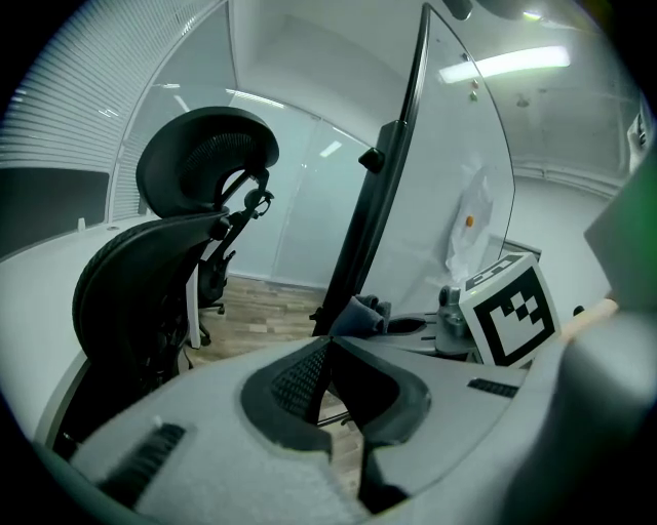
From this vantage point, how far off is the surface at (228, 310) in metres? 1.3 m
Is the surface at (302, 326) nearer than 0.61 m to the camera or not? Answer yes or no. no
what is distance of the surface at (208, 293) to the camera
Give it in metres. 0.8 m
closest to cam between the surface at (446, 281) and the surface at (353, 283)? the surface at (353, 283)
Taking depth into account, what's the distance between the surface at (302, 326) and the surface at (301, 132) in metres? 2.3 m
